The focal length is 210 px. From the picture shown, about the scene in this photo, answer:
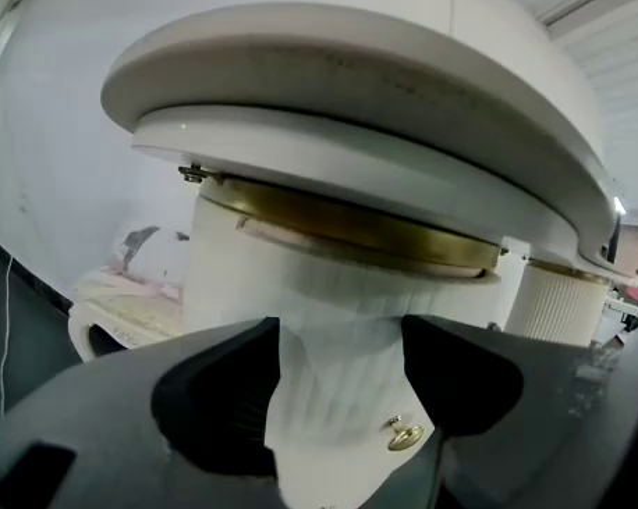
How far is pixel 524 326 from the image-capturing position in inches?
17.36

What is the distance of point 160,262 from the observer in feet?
1.563

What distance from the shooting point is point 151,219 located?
558 millimetres

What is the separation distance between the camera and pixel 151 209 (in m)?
0.567

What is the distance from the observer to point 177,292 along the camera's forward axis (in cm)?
45.8

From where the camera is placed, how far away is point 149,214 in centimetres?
56.4

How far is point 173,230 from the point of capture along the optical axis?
1.783ft
